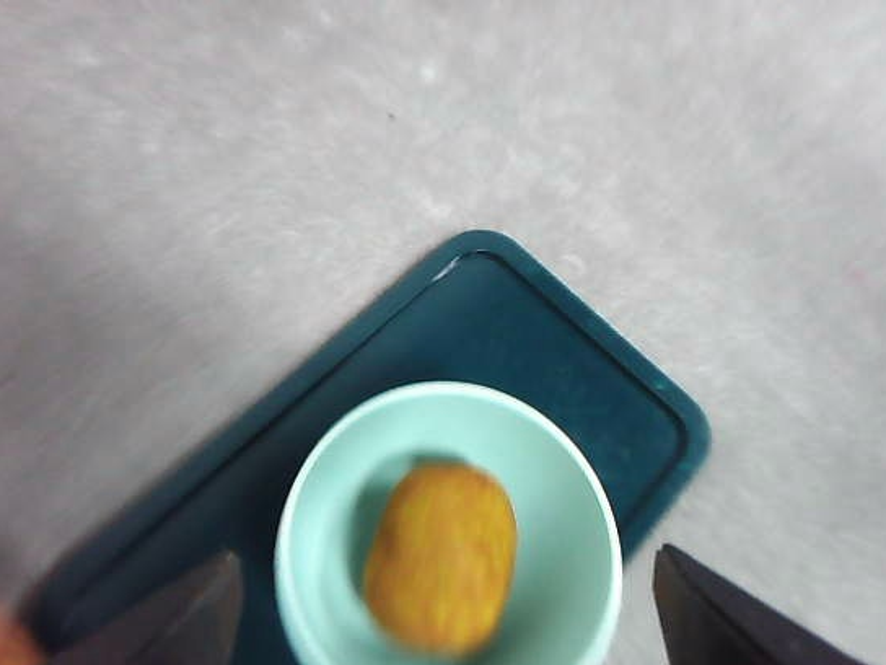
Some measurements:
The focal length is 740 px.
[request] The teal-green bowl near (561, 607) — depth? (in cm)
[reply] 28.0
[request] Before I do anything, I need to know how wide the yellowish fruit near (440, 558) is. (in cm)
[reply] 5.3
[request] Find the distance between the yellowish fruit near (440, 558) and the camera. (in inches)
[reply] 10.5
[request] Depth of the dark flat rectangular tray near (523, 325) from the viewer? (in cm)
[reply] 36.4
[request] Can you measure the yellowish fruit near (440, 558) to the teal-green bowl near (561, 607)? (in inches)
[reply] 2.0
